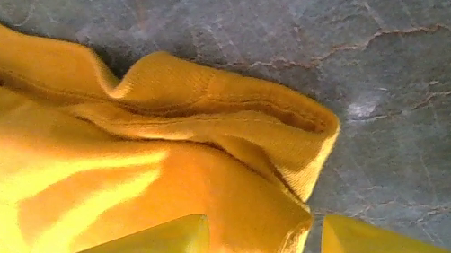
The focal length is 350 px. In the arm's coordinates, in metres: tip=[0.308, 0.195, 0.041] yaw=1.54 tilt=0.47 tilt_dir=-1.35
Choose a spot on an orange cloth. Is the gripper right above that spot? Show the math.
Orange cloth: at (91, 158)
Where the gripper would land: (266, 231)
Gap right in the picture ≈ -0.058 m
Gap up in the picture ≈ 0.006 m
Picture right, in the arm's axes = (cos(yaw), sin(yaw)) = (cos(1.54), sin(1.54)) = (0.031, 1.000)
Picture up, in the arm's axes = (-sin(yaw), cos(yaw)) = (-1.000, 0.031)
Move = gap right * picture right + gap up * picture up = -0.058 * (0.031, 1.000) + 0.006 * (-1.000, 0.031) = (-0.008, -0.058) m
Goal = tip + move = (0.308, 0.195) + (-0.008, -0.058) = (0.300, 0.137) m
Length of the move = sqrt((-0.008)^2 + (-0.058)^2) = 0.059 m
Lined up (within 0.02 m)? 0.059 >= 0.02, so no
